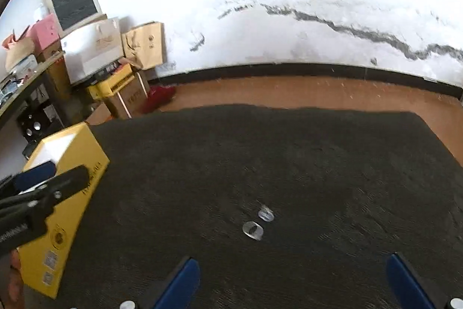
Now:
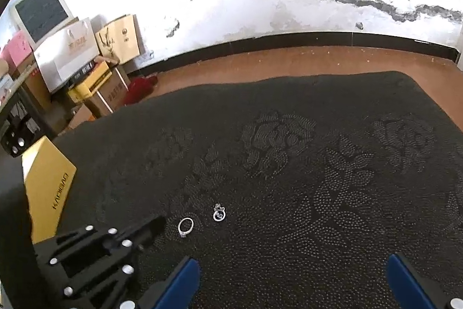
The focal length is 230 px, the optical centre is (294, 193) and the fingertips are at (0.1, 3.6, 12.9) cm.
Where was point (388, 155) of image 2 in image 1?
[401, 180]
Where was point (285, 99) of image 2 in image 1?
[317, 128]
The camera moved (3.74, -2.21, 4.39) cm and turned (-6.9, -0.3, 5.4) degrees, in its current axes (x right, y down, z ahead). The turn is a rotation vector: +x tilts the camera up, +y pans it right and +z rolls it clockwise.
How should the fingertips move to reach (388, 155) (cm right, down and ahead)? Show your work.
Same point in image 1: (401, 180)
Lens distortion: too large to triangulate
Depth ~ 24.7 cm
Right of the camera ~ 10.9 cm
Down from the camera ~ -4.4 cm
Offset = (right, down, depth) - fingertips = (10.9, -4.4, 24.7) - (0.1, 3.6, 12.9) = (10.8, -8.0, 11.8) cm
Would closing now pinch that exact spot? no
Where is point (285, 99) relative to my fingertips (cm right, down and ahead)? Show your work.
Same point in image 1: (317, 128)
Lens distortion: small
Without the rotation = (317, 128) rotated by (6.9, 0.3, -5.4) degrees = (311, 95)
Disparity in x = 311 - 285 = 26 px
Pixels from centre = 311 - 294 = 17 px
Depth = (focal length * move right - pixels from centre * move ahead) / disparity = (230 * 3.74 - 17 * 4.39) / 26 = (860.2 - 74.63) / 26 = 785.57 / 26 = 30.2 cm
Right of the camera ~ -1.2 cm
Down from the camera ~ -13.1 cm
Offset = (right, down, depth) - fingertips = (-1.2, -13.1, 30.2) - (0.1, 3.6, 12.9) = (-1.3, -16.7, 17.3) cm
Would closing now pinch that exact spot? no
